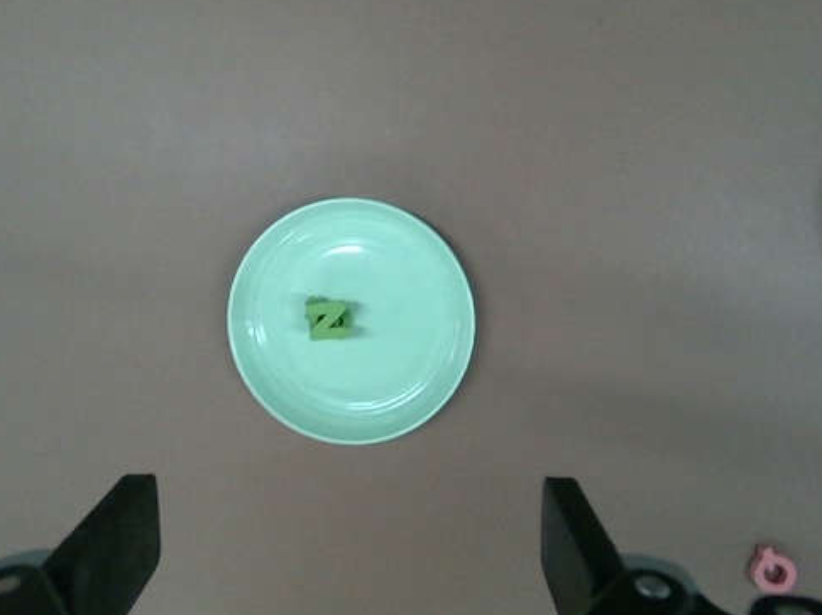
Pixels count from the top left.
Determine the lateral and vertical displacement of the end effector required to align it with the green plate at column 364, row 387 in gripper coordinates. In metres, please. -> Left: 0.013 meters / down: 0.073 meters
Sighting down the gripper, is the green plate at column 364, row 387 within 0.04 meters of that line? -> Nope
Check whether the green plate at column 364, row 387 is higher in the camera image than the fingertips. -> Yep
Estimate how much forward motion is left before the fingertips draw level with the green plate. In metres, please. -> 0.382 meters
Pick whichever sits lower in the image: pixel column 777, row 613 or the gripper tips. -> Pixel column 777, row 613
